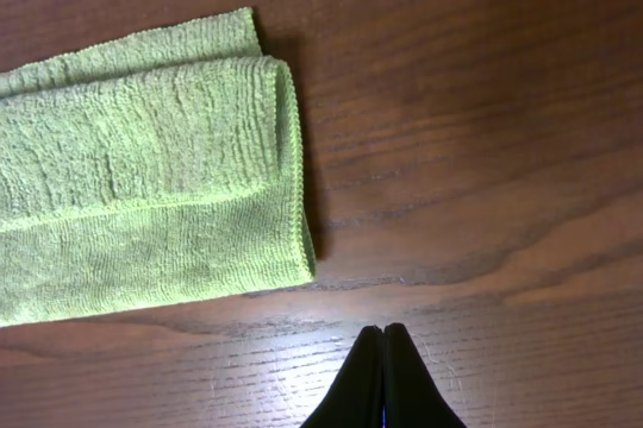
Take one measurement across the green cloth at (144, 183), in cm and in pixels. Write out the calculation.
Real size ≈ 12.8 cm
Opposite edges: (124, 38), (161, 304)
Size in the image = sqrt((161 - 124)^2 + (304 - 38)^2) = 269 px
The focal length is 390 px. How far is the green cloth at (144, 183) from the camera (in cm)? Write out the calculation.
Depth = focal length * real size / size in the image = 390 * 12.8 / 269 = 18.6 cm
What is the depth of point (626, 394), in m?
0.176
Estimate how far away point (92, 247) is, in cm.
19.4
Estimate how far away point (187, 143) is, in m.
0.173
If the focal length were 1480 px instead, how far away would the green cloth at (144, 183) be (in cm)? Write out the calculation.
Depth = focal length * real size / size in the image = 1480 * 12.8 / 269 = 70.4 cm
